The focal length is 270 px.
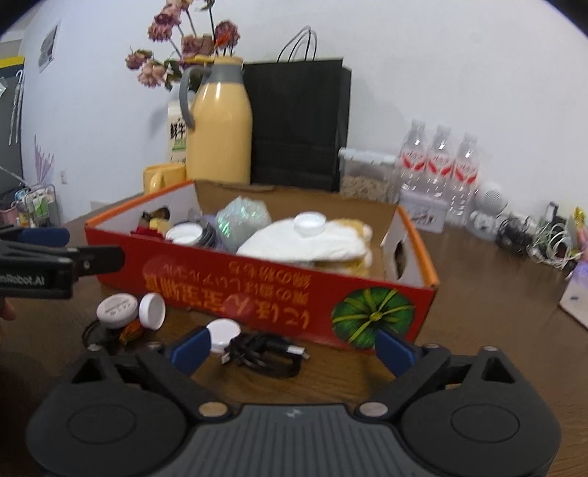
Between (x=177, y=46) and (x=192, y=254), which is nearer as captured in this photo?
(x=192, y=254)

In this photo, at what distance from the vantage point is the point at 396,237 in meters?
0.321

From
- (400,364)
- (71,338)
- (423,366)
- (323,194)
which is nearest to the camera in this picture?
(423,366)

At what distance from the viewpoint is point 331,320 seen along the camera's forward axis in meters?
0.193

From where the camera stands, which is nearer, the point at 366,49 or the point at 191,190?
the point at 191,190

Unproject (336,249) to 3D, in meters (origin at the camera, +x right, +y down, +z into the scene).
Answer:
(0.036, -0.013, 0.232)

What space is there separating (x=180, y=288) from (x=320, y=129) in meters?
0.450

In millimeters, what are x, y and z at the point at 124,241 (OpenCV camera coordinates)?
(-151, -20, 207)

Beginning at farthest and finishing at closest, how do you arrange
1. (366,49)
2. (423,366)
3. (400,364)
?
1. (366,49)
2. (400,364)
3. (423,366)

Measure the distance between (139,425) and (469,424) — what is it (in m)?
0.072

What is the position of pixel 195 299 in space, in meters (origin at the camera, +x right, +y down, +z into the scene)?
(-0.083, 0.029, 0.217)

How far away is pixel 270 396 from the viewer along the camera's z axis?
165 millimetres

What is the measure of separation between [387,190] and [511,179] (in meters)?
0.347

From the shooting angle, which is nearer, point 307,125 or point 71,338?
point 71,338

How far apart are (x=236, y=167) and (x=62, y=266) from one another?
1.465 ft

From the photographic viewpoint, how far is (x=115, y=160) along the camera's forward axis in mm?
914

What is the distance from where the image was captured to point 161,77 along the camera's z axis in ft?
1.606

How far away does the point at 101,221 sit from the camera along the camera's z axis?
0.789 ft

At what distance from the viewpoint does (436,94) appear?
47.6 centimetres

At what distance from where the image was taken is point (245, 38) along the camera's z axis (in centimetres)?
55.5

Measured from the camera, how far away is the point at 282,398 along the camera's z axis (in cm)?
16.4

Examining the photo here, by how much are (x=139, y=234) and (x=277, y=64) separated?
0.502 meters

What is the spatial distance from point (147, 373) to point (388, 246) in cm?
33.2
